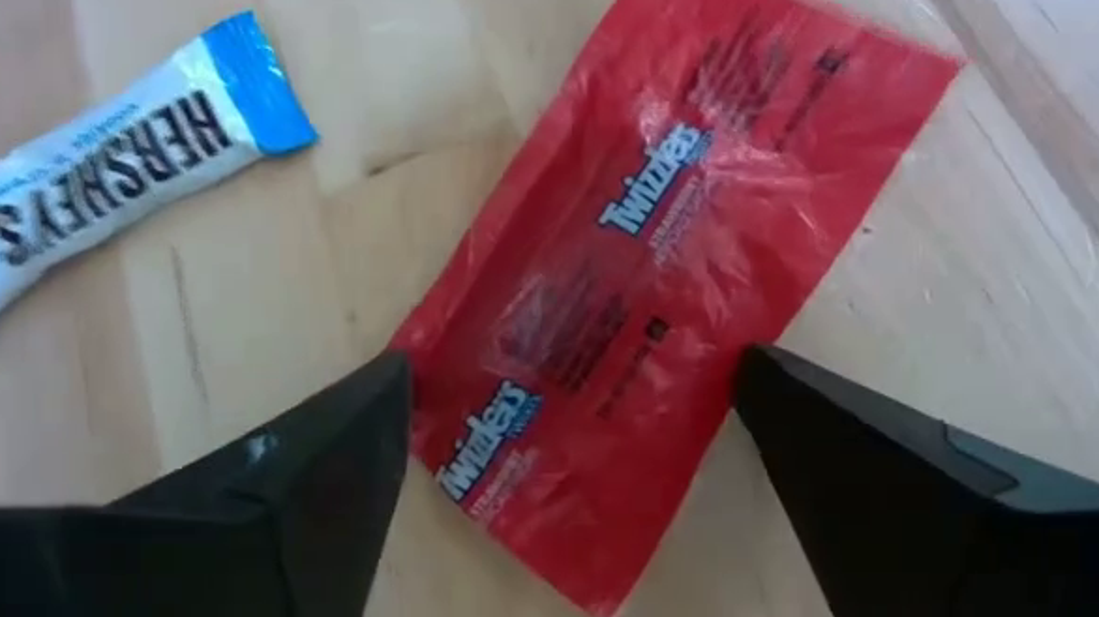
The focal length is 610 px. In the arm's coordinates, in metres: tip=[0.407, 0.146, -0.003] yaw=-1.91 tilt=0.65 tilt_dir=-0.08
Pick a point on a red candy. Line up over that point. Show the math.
Red candy: at (662, 265)
Going straight down, the gripper lands at: (599, 381)
Offset right in the image ~ 0.013 m
Offset up in the image ~ 0.018 m
Image right, in the arm's axes = (cos(yaw), sin(yaw)) = (cos(-1.91), sin(-1.91)) = (-0.333, -0.943)
Image up, in the arm's axes = (-sin(yaw), cos(yaw)) = (0.943, -0.333)
Move = offset right * image right + offset up * image up = 0.013 * (-0.333, -0.943) + 0.018 * (0.943, -0.333) = (0.013, -0.018) m
New position = tip + move = (0.407, 0.146) + (0.013, -0.018) = (0.420, 0.128) m
Length of the move = sqrt(0.013**2 + (-0.018)**2) = 0.022 m
Lined up before the move (within 0.02 m)? 0.022 >= 0.02, so no
